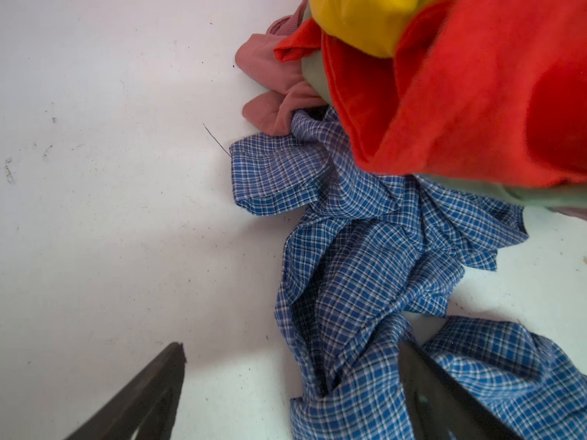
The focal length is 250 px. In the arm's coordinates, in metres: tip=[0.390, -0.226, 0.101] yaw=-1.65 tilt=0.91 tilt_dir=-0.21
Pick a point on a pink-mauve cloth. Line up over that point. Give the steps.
Pink-mauve cloth: pixel (268, 111)
Spot straight below the gripper: (267, 350)
Offset right in the picture: about -0.007 m
Offset up in the picture: about 0.182 m
Picture right, in the arm's axes = (cos(yaw), sin(yaw)) = (cos(-1.65), sin(-1.65)) = (-0.079, -0.997)
Picture up, in the arm's axes = (-sin(yaw), cos(yaw)) = (0.997, -0.079)
Move = offset right * picture right + offset up * picture up = -0.007 * (-0.079, -0.997) + 0.182 * (0.997, -0.079) = (0.182, -0.007) m
Goal = tip + move = (0.390, -0.226) + (0.182, -0.007) = (0.572, -0.233) m
Length of the move = sqrt(0.182^2 + (-0.007)^2) = 0.182 m
Lined up already (within 0.02 m)? 0.182 >= 0.02, so no
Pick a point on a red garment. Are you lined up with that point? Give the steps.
Red garment: pixel (506, 95)
Spot straight below the gripper: (267, 350)
Offset right in the picture: about 0.043 m
Offset up in the picture: about 0.059 m
Picture right, in the arm's axes = (cos(yaw), sin(yaw)) = (cos(-1.65), sin(-1.65)) = (-0.079, -0.997)
Picture up, in the arm's axes = (-sin(yaw), cos(yaw)) = (0.997, -0.079)
Move = offset right * picture right + offset up * picture up = 0.043 * (-0.079, -0.997) + 0.059 * (0.997, -0.079) = (0.055, -0.048) m
Goal = tip + move = (0.390, -0.226) + (0.055, -0.048) = (0.445, -0.274) m
Length of the move = sqrt(0.055^2 + (-0.048)^2) = 0.073 m
Lined up (within 0.02 m)? 0.073 >= 0.02, so no
